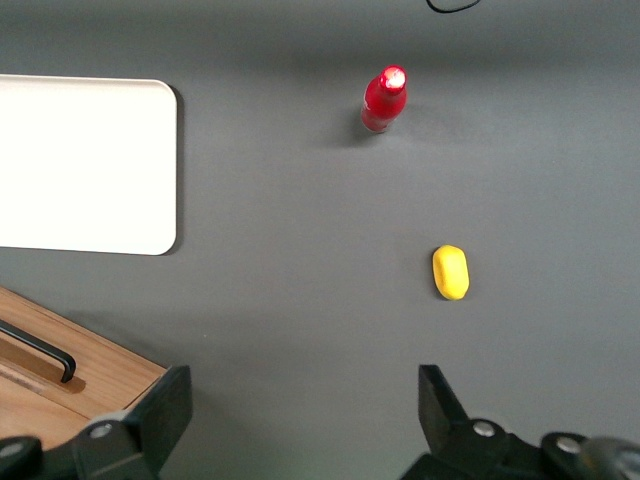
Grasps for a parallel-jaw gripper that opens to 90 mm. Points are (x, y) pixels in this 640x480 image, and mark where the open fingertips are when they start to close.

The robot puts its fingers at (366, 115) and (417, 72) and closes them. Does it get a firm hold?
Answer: Yes

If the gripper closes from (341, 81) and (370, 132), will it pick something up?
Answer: No

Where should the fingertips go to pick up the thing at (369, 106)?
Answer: [[364, 62], [410, 116]]

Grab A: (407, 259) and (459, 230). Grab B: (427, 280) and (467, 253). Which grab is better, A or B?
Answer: B

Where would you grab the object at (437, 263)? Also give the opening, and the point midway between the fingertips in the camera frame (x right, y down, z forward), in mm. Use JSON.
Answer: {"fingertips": [[427, 274], [469, 267]], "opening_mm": 65, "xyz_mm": [187, 46, 582]}

